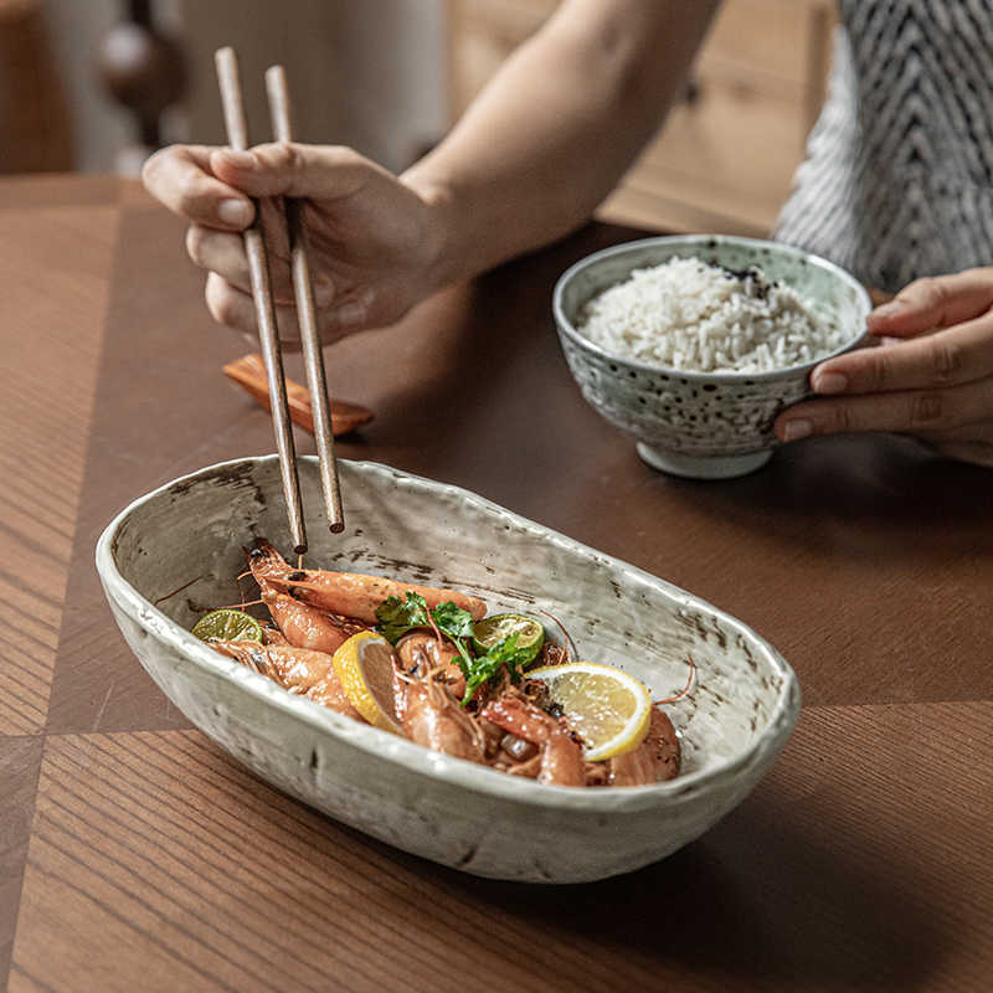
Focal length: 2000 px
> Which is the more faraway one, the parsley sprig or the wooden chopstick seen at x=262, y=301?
the wooden chopstick
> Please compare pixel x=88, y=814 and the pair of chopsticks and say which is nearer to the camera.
pixel x=88, y=814
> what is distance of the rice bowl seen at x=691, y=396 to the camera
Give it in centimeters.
around 76.4 centimetres
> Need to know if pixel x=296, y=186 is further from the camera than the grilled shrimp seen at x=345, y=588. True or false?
true
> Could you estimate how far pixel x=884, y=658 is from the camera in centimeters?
around 70.7 centimetres
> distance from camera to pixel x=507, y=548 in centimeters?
around 68.9 centimetres
